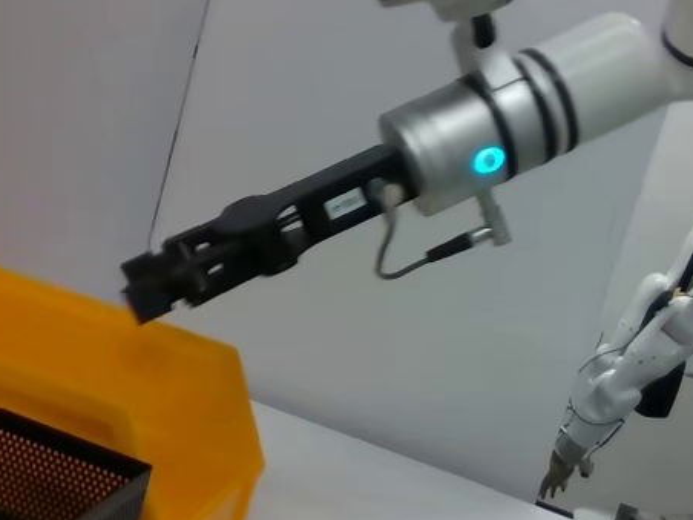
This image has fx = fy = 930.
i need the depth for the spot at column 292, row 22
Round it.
81 centimeters
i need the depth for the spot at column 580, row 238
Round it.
77 centimeters
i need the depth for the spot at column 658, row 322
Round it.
181 centimeters
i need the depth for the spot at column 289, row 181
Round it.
82 centimeters
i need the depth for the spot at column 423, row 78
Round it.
79 centimeters
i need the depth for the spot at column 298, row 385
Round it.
83 centimeters
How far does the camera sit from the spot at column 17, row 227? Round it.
64 centimeters
